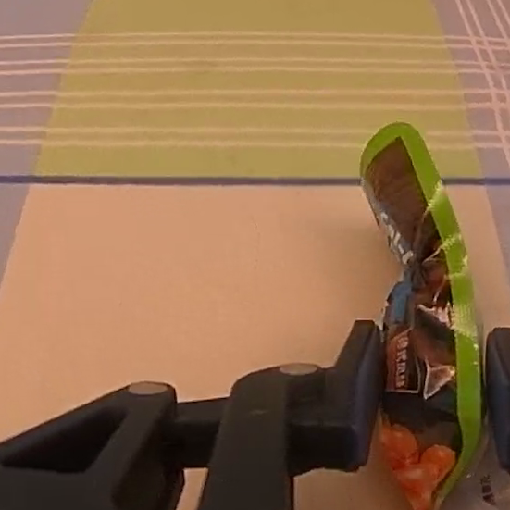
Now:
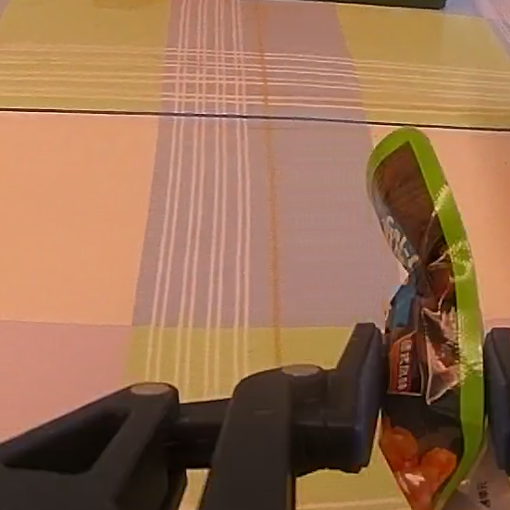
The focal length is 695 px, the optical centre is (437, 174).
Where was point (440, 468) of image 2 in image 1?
on the gripper
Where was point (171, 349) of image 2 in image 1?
out of view
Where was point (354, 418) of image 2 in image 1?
on the gripper
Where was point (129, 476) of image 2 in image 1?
on the gripper
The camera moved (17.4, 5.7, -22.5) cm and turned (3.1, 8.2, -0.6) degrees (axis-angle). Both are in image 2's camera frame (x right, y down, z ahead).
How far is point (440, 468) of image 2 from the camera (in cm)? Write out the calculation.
Same point in image 1: it moves with the camera, so can't triangulate
Estimated depth ~ 12.2 cm
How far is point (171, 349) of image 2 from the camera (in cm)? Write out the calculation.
Same point in image 1: out of view, so can't triangulate
Estimated depth ~ 32.3 cm
